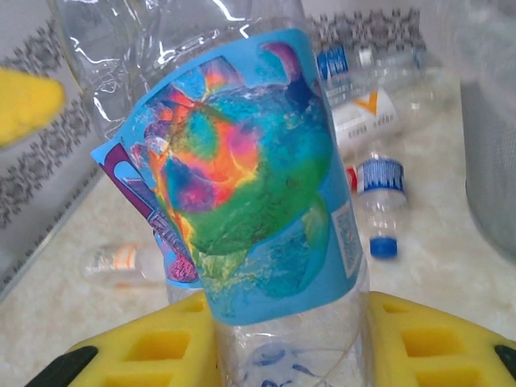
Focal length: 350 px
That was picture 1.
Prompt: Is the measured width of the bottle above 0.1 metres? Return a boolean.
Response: false

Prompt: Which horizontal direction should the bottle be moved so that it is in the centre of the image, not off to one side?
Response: left

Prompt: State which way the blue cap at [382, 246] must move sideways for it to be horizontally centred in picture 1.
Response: left

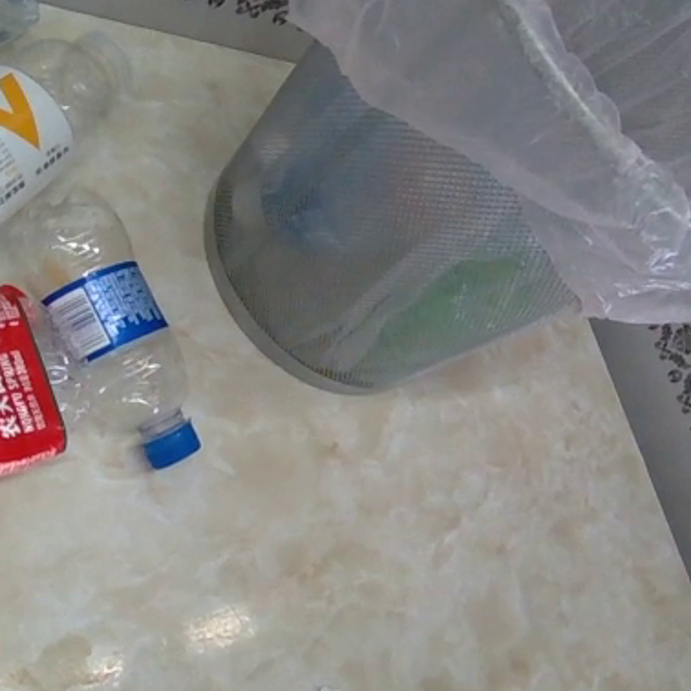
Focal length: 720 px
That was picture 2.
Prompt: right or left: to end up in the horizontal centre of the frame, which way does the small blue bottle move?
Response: right

